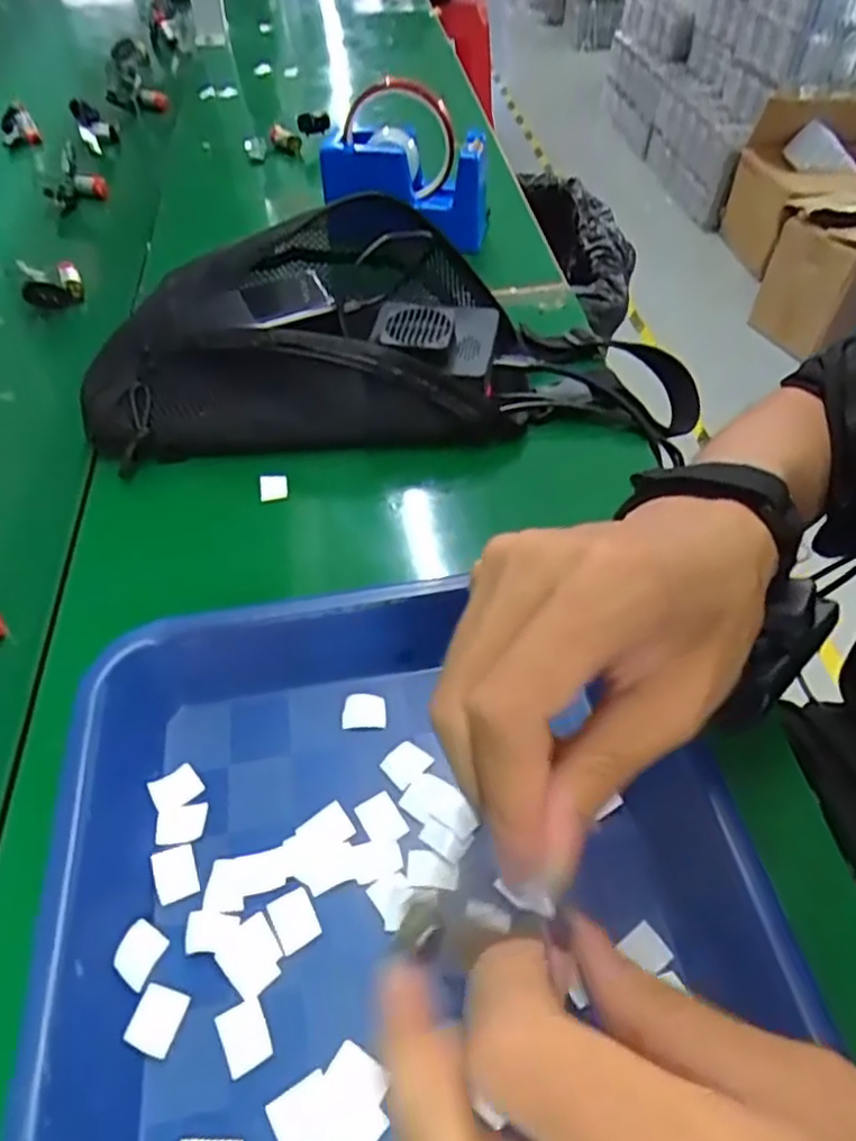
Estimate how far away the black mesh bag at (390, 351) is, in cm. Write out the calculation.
Edges: (80, 388), (692, 377)
True size ~ 41.1 cm
Size in pixels = sqrt((692 - 80)**2 + (388 - 377)**2) = 612 px
Focal length ~ 720 px
Distance from the camera = focal length * true size / size in pixels = 720 * 41.1 / 612 = 48.4 cm
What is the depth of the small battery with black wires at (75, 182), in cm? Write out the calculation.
Edges: (61, 150), (107, 199)
True size ~ 6.3 cm
Size in pixels = sqrt((107 - 61)**2 + (199 - 150)**2) = 67 px
Distance from the camera = focal length * true size / size in pixels = 720 * 6.3 / 67 = 67.7 cm
